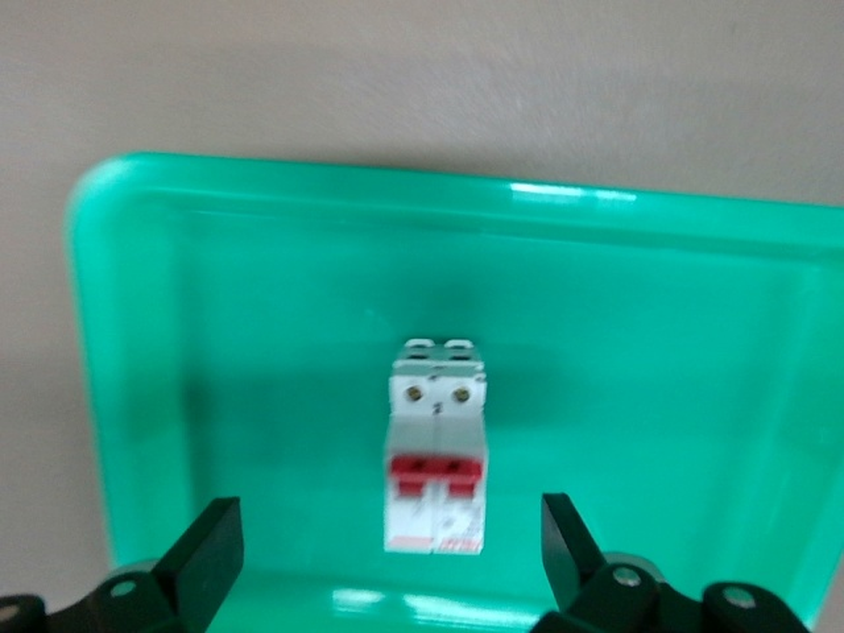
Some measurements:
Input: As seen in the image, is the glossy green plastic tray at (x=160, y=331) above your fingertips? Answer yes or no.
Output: yes
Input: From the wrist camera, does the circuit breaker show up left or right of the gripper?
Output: right
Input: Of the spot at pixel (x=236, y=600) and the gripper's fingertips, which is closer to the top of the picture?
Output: the gripper's fingertips
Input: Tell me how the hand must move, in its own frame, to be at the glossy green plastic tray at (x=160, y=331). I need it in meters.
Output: left by 0.109m, up by 0.046m and forward by 0.073m
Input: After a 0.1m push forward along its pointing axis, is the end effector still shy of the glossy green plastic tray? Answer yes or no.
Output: no
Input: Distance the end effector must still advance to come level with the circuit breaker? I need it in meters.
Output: around 0.013m
